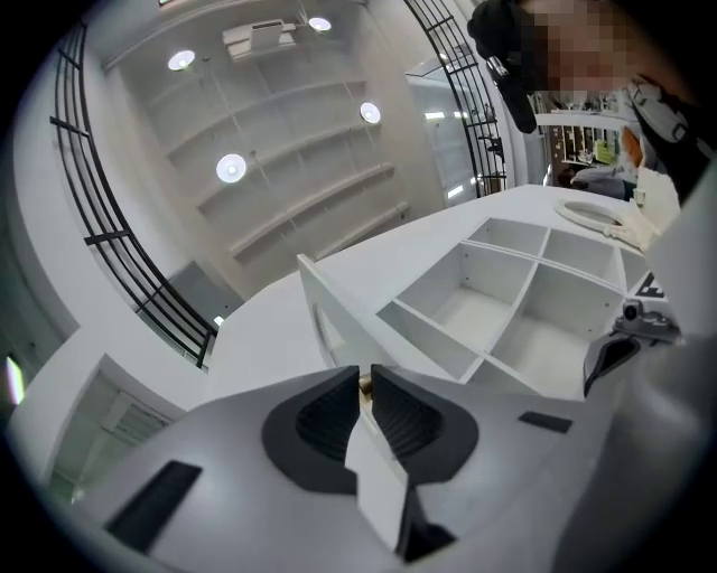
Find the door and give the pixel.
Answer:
[325,323]

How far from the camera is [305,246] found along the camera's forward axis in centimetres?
404.4

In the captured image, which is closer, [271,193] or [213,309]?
[213,309]

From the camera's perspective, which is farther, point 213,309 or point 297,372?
point 213,309

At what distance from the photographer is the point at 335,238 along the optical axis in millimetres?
4337

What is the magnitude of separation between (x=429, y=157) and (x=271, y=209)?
4.290m

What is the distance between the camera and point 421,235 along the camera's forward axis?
134.2 centimetres

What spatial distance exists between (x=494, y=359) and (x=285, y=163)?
4.508m

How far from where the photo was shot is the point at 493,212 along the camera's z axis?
1.195 meters

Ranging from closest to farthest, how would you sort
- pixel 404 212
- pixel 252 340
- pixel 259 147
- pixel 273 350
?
1. pixel 273 350
2. pixel 252 340
3. pixel 259 147
4. pixel 404 212

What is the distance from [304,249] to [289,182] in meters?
1.614

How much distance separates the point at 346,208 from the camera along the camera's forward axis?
166.47 inches

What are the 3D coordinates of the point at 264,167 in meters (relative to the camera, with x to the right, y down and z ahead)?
(-2.085, -2.575, 2.926)

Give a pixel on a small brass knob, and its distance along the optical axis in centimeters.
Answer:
(364, 386), 10.7 centimeters

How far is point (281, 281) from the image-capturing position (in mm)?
1842

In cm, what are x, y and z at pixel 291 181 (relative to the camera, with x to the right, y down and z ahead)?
(-159.1, -239.2, 336.3)

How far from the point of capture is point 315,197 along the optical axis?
12.288 ft

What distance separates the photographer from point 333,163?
365.6 centimetres

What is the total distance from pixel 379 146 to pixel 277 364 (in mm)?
5443
